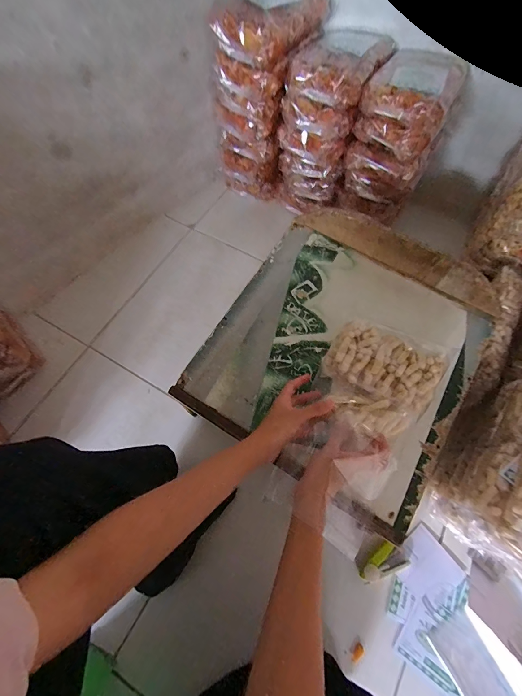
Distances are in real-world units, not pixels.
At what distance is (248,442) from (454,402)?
0.340 metres

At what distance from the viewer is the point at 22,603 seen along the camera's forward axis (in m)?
0.202

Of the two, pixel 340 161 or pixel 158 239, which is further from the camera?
pixel 158 239

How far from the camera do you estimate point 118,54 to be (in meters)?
0.593

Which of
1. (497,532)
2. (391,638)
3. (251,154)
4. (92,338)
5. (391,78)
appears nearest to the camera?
(497,532)

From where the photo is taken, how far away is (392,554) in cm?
56.3

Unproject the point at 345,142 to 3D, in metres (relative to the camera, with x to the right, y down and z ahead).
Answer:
(0.183, -0.447, 0.714)

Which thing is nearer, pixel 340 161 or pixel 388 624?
pixel 388 624

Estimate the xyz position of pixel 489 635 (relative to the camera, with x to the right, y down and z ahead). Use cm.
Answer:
(42.1, 53.2, 60.5)

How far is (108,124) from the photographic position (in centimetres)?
65.6

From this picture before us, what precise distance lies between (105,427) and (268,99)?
764mm

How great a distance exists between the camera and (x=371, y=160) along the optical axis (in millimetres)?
699

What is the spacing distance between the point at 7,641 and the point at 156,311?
2.089 ft

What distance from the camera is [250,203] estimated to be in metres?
0.901

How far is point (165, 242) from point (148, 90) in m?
0.305

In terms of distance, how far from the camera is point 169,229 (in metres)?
0.846

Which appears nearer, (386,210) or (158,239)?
(386,210)

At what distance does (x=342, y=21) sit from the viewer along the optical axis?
2.312 ft

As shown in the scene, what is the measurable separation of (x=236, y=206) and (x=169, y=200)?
0.587 ft

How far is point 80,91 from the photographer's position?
588mm

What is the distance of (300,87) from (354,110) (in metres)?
0.117

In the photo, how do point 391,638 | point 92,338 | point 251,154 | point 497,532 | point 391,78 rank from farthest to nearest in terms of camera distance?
point 251,154
point 92,338
point 391,78
point 391,638
point 497,532

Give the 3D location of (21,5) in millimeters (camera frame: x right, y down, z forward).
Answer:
(-341, -489, 467)
